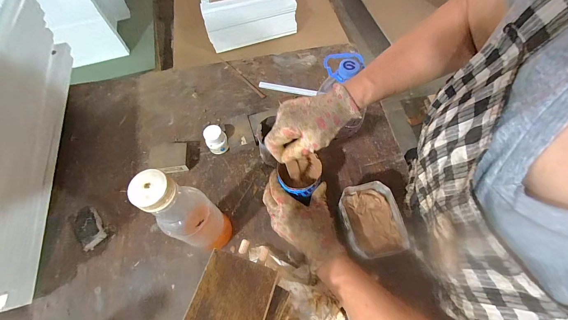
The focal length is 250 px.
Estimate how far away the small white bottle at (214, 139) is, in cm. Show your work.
Opposite edges: (211, 124), (221, 154)
Actual span ≈ 5.9 cm
Apparent span = √((221 - 211)² + (154 - 124)²) = 32 px
Depth = focal length × actual span / apparent span = 250 × 5.9 / 32 = 46.1 cm
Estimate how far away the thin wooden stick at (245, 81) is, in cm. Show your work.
Opposite edges: (225, 60), (264, 98)
Actual span ≈ 12.5 cm
Apparent span = √((264 - 225)² + (98 - 60)²) = 54 px
Depth = focal length × actual span / apparent span = 250 × 12.5 / 54 = 57.9 cm
